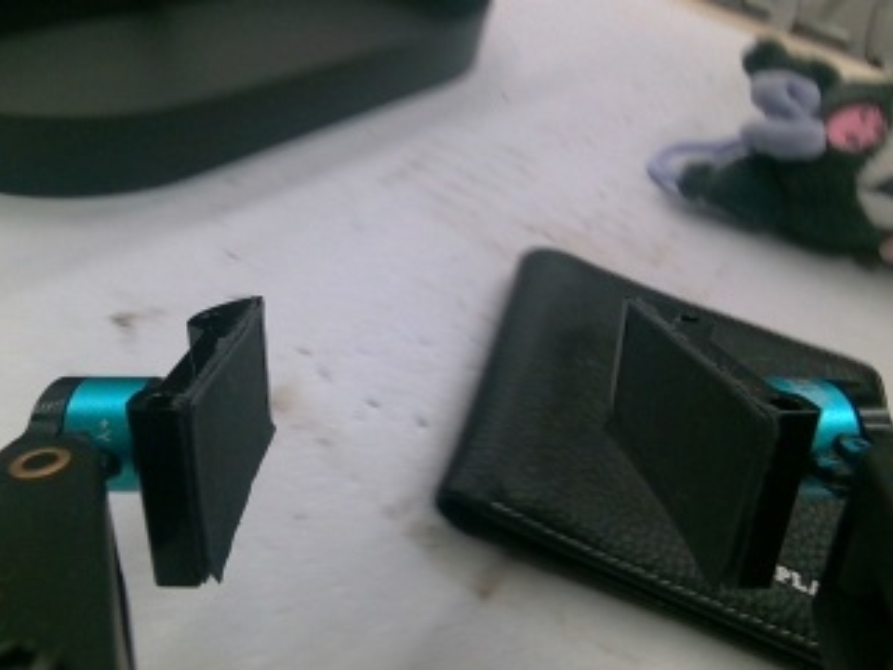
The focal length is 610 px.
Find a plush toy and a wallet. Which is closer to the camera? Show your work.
Plush toy: at (846, 171), depth ≈ 23.3 cm
Wallet: at (545, 492), depth ≈ 14.3 cm
Comparison: 14.3 < 23.3
Closer to the camera: wallet
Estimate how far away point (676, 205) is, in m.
0.27
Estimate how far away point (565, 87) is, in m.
0.34
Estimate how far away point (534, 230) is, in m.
0.24
